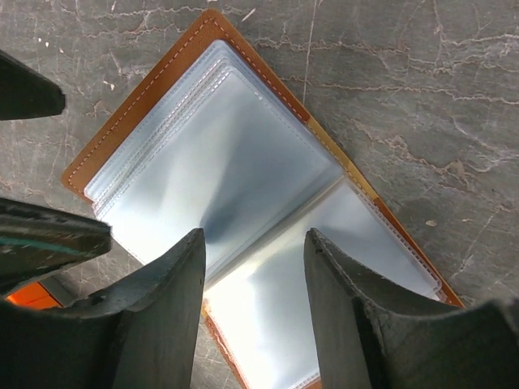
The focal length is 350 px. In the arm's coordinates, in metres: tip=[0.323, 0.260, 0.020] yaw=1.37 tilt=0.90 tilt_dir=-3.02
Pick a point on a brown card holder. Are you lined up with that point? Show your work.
Brown card holder: at (211, 28)
Where the gripper would land if lowered vertically: (254, 235)
Gap right in the picture ≈ -0.010 m
Gap up in the picture ≈ 0.081 m
Picture right, in the arm's axes = (cos(yaw), sin(yaw)) = (cos(1.37), sin(1.37)) = (0.199, 0.980)
Picture up, in the arm's axes = (-sin(yaw), cos(yaw)) = (-0.980, 0.199)
Move = gap right × picture right + gap up × picture up = -0.010 × (0.199, 0.980) + 0.081 × (-0.980, 0.199) = (-0.081, 0.006) m
New position = tip + move = (0.323, 0.260) + (-0.081, 0.006) = (0.242, 0.266) m
Length of the move = √((-0.081)² + 0.006²) = 0.081 m
Lined up (within 0.02 m)? 0.081 ≥ 0.02, so no
